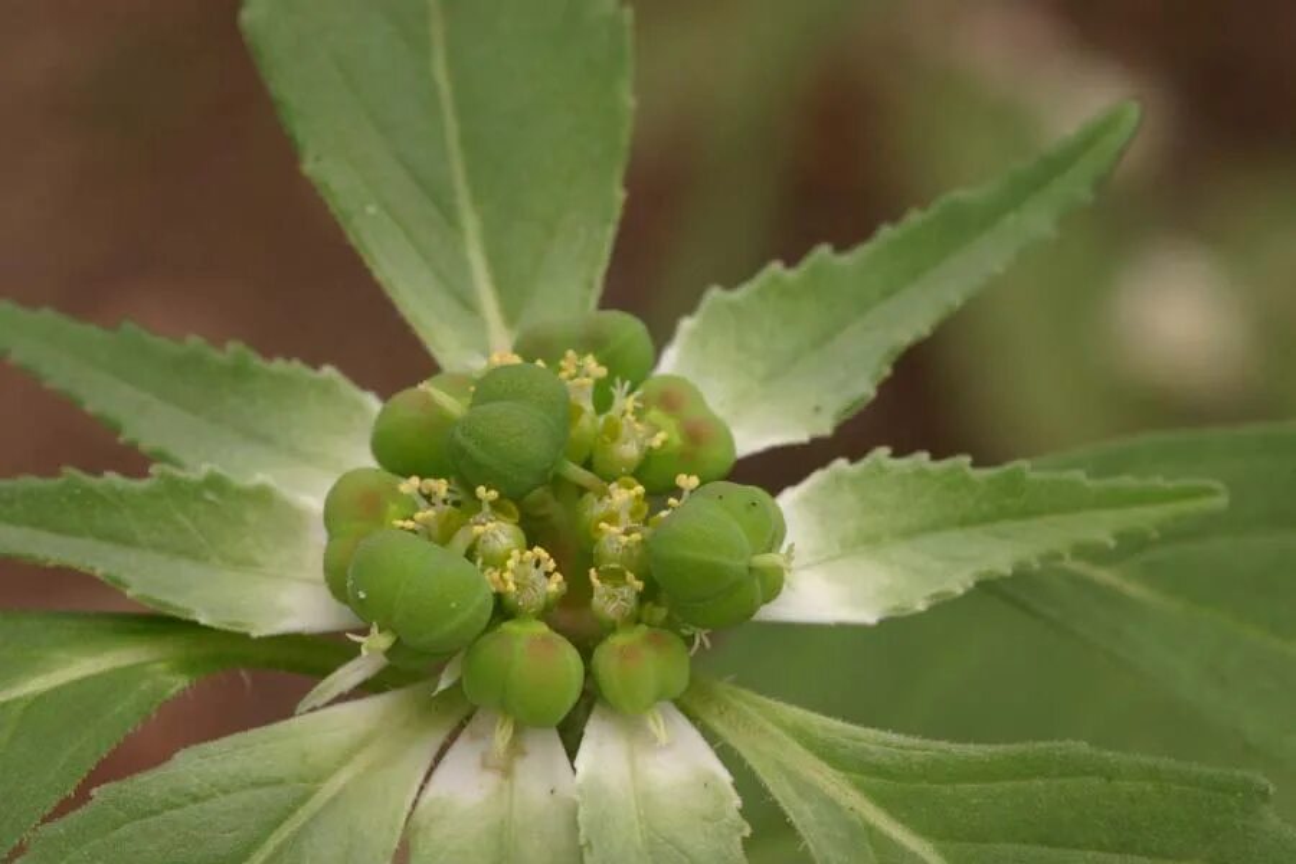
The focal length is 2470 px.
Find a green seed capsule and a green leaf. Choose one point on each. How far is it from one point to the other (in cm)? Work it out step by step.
Green seed capsule: at (598, 342), depth ≈ 7.2 cm
Green leaf: at (873, 298), depth ≈ 7.4 cm
Offset in the image plane ≈ 0.8 cm
Depth offset = 7.4 - 7.2 = 0.2 cm
Total distance = √(offset in the image plane² + depth offset²) = √(0.8² + 0.2²) = 0.8 cm
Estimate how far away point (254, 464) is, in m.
0.07
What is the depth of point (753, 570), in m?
0.07
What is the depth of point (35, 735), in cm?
6.7
